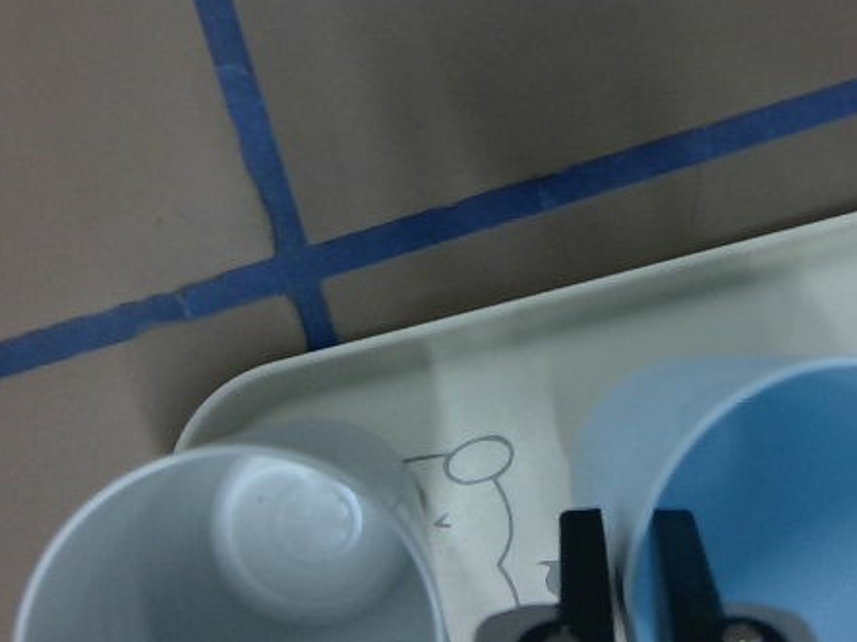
[request] Am I to the right of the tray at (707, 285), meaning I should slide left? Answer yes or no.
[reply] no
[request] Am I to the right of the IKEA cup at (842, 534), meaning I should slide left? Answer yes or no.
[reply] no
[request] Am I to the right of the grey cup at (225, 592), meaning I should slide left? Answer yes or no.
[reply] yes
[request] Going 0.11 m along the direction the fingers point: short of the grey cup at (225, 592) still? Answer yes or no.
[reply] no
